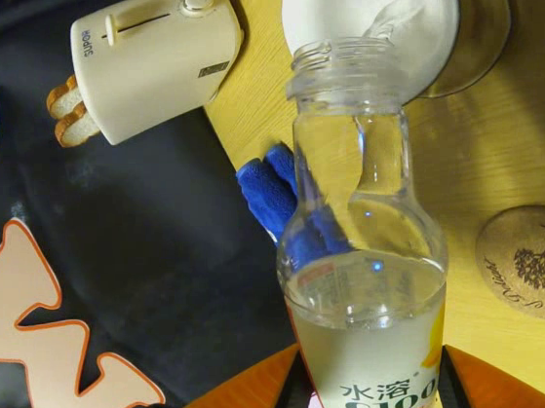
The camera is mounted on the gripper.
Query: What depth does the camera see the spot at (308, 60) at? Round it.
Result: ~8 cm
Query: What depth does the camera see the spot at (453, 18) at? Round it.
Result: ~7 cm
Query: What depth does the camera see the spot at (298, 79) at? Round it.
Result: ~8 cm
Query: What depth does the camera see the spot at (171, 128) at? Round it.
Result: ~45 cm
Query: What depth does the camera see the spot at (473, 168) at? Round it.
Result: ~14 cm
Query: What depth does the camera see the spot at (338, 188) at? Round it.
Result: ~8 cm
Query: Judging from the image, how far is the spot at (171, 128) from the spot at (338, 188)? Round it.
Result: ~43 cm
